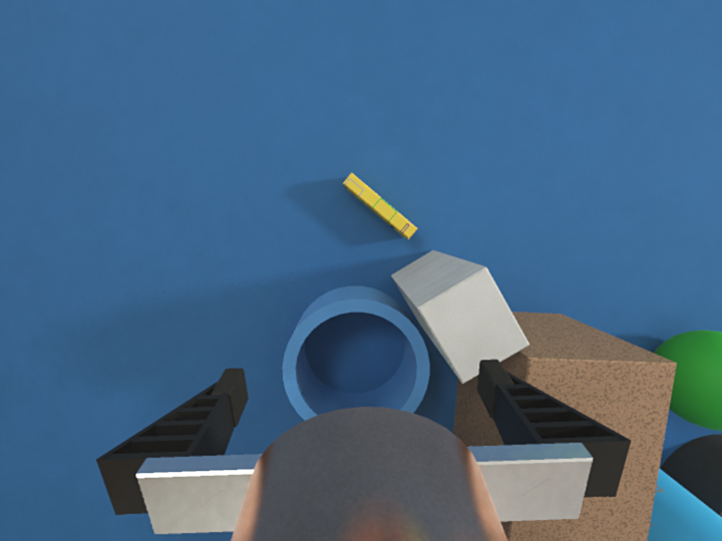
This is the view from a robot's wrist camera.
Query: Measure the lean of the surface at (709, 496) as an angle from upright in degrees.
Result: Around 0°
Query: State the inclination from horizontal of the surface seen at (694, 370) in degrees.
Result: Around 63°
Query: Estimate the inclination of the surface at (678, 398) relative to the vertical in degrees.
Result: Around 14°
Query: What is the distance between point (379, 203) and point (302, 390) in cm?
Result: Around 13cm
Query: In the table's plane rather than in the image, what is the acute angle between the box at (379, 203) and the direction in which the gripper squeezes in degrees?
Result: Around 41°
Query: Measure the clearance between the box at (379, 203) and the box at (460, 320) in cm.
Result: Around 2cm
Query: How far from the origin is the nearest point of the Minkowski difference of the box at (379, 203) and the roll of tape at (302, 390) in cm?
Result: Around 4cm
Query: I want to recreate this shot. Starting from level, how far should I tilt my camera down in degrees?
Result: Around 82°
